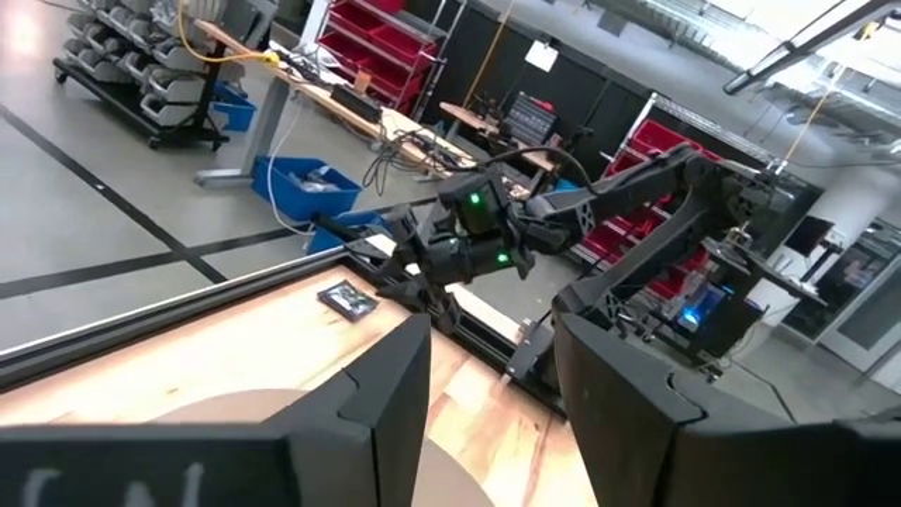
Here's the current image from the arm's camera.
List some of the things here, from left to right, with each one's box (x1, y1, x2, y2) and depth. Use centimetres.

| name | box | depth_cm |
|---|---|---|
| wooden desk | [0, 266, 596, 507] | 53.7 |
| black wheeled rack | [52, 0, 229, 151] | 253.9 |
| wooden desk | [194, 20, 528, 197] | 224.2 |
| blue plastic bin | [213, 82, 256, 132] | 318.4 |
| blue plastic bin | [252, 156, 362, 221] | 254.5 |
| blue plastic bin | [307, 211, 386, 255] | 232.0 |
| metal shelving unit | [318, 0, 466, 118] | 432.5 |
| red storage bin | [366, 56, 422, 104] | 439.6 |
| red storage bin | [370, 25, 436, 70] | 431.8 |
| wooden desk | [439, 101, 557, 172] | 407.0 |

